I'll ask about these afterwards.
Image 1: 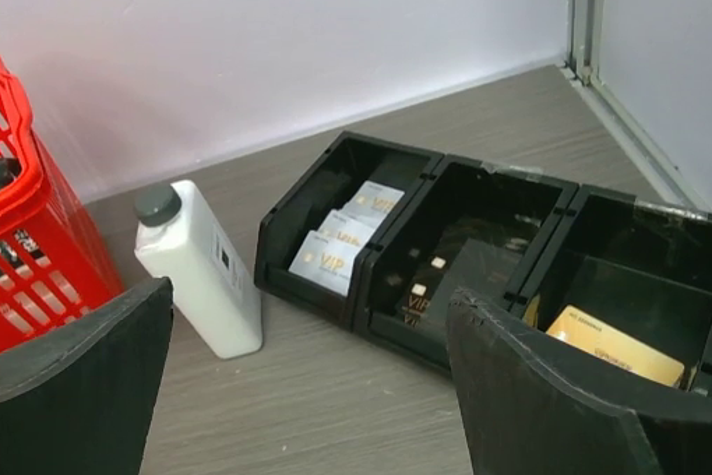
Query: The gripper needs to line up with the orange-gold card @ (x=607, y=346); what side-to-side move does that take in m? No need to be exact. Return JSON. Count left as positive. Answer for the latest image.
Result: {"left_m": -0.21}
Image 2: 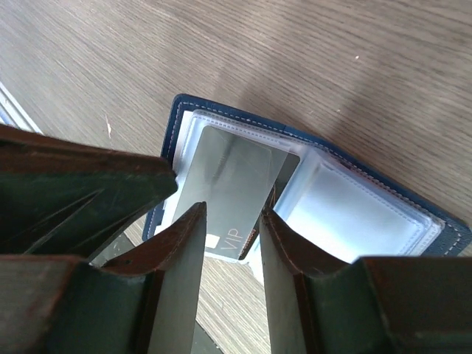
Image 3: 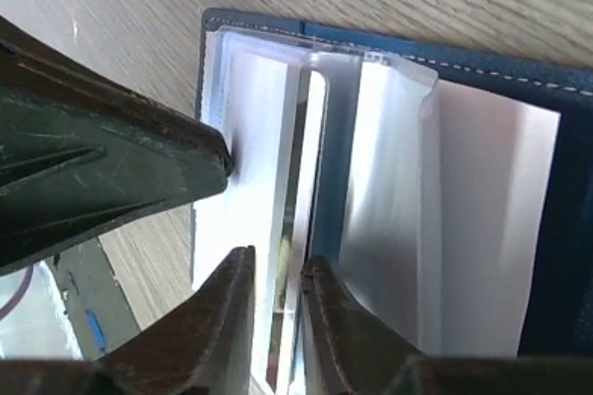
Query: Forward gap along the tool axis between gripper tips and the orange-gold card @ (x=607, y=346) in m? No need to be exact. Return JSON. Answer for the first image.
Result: {"answer_m": 0.10}
